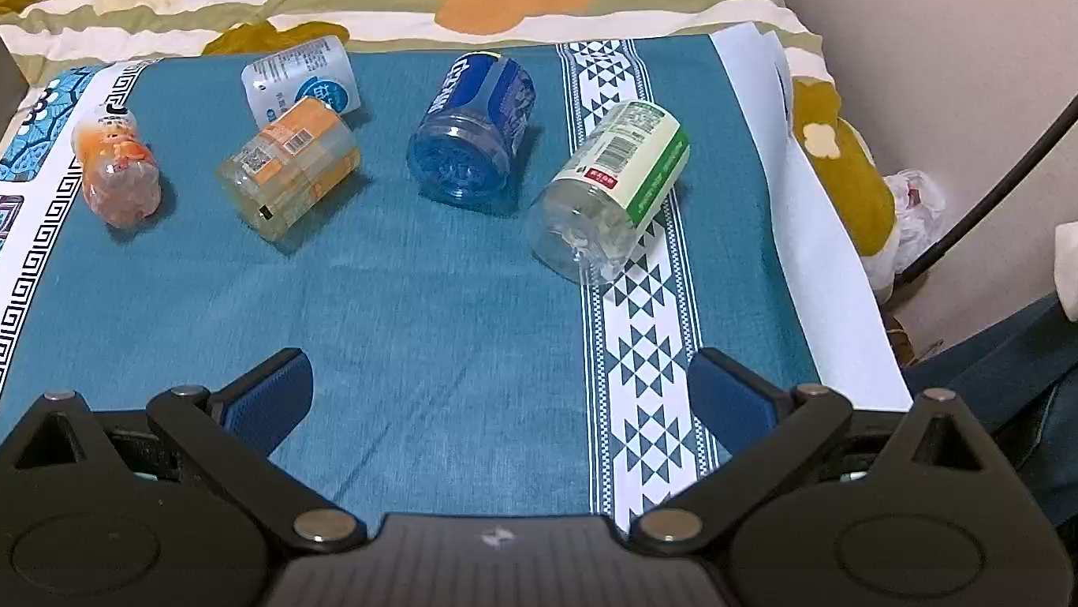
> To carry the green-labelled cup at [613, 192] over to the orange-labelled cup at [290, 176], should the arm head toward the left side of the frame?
yes
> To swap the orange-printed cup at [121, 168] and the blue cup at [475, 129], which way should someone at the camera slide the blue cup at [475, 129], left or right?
left
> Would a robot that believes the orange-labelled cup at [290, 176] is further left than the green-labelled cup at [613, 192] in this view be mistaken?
no
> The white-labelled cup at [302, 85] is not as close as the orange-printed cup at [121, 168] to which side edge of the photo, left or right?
left
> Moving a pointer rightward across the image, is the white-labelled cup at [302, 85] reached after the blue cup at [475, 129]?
no
